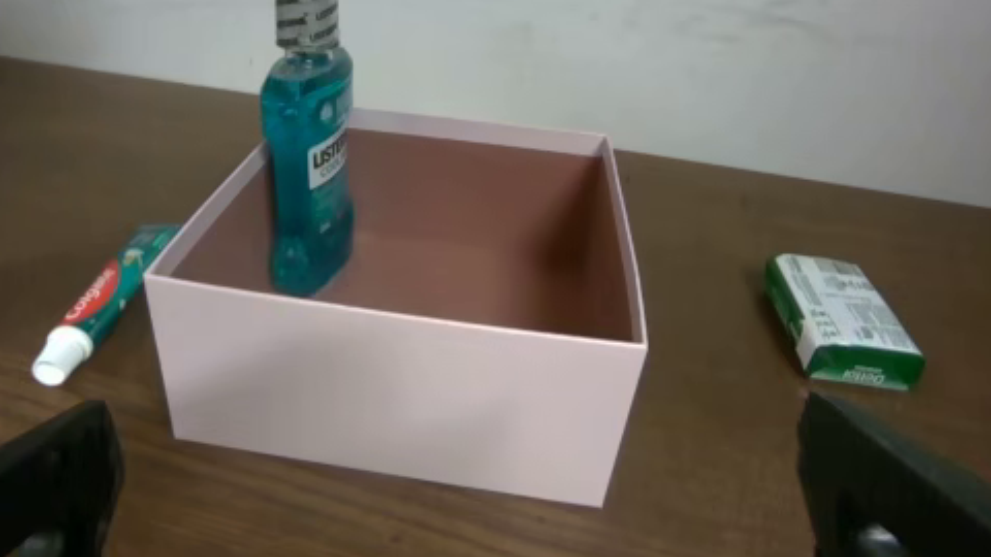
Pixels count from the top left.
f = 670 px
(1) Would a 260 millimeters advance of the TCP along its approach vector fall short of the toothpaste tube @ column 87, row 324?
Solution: Nope
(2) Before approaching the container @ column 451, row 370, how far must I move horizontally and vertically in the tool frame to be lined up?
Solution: Right: 3 millimeters and down: 95 millimeters
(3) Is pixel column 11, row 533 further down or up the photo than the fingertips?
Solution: Down
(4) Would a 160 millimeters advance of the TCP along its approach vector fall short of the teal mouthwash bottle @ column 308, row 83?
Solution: Yep
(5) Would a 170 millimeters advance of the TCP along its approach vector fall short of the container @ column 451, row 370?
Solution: Nope
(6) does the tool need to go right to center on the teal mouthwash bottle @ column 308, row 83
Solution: Nope
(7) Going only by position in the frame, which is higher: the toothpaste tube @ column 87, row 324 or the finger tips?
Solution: The toothpaste tube @ column 87, row 324
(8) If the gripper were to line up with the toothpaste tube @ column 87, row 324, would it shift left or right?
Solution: left
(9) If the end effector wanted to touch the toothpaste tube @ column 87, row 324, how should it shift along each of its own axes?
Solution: Left: 181 millimeters, down: 131 millimeters and forward: 206 millimeters
